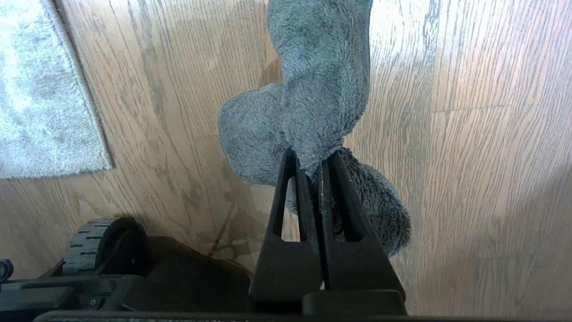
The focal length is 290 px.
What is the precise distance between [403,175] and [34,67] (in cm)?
60.2

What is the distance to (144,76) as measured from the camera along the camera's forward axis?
0.436 metres

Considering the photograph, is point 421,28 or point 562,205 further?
point 562,205

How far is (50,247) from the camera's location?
22.19 inches

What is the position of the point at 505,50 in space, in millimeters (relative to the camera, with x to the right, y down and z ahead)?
(325, -159, 421)

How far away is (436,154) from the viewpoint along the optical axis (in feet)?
1.591

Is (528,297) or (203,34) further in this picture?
(528,297)

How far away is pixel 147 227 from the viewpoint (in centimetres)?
54.4

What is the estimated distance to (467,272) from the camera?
586 mm

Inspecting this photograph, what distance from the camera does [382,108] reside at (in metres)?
0.453

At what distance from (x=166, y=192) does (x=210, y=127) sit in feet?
0.498

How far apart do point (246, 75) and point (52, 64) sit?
28.1cm

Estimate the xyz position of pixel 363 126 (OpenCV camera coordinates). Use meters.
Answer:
(0.125, -0.052, 0.465)

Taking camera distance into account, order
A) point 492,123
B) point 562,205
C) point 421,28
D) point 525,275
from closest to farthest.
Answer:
point 421,28 < point 492,123 < point 562,205 < point 525,275

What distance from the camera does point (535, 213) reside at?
53.0cm

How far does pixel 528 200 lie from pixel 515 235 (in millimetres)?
77

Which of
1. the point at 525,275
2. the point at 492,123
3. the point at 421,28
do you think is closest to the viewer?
the point at 421,28

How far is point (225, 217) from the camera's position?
1.749 feet

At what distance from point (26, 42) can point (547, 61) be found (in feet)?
2.499

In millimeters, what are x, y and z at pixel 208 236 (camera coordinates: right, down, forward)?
(-150, 149, 550)

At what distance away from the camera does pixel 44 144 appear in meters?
0.461

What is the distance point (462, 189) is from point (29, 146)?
741 mm
